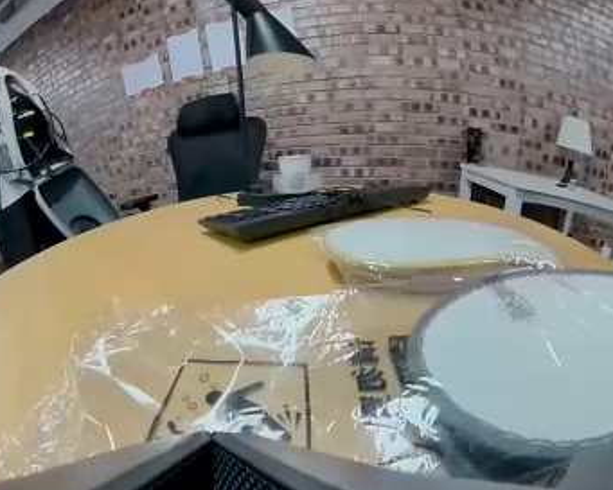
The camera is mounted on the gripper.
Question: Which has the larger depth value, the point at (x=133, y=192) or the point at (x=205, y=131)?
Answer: the point at (x=133, y=192)

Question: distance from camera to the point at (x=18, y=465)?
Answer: around 0.2ft

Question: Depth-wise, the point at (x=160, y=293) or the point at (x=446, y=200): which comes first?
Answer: the point at (x=160, y=293)

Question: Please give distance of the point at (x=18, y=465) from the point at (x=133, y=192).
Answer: around 7.2ft

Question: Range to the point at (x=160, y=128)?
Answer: around 5.5ft

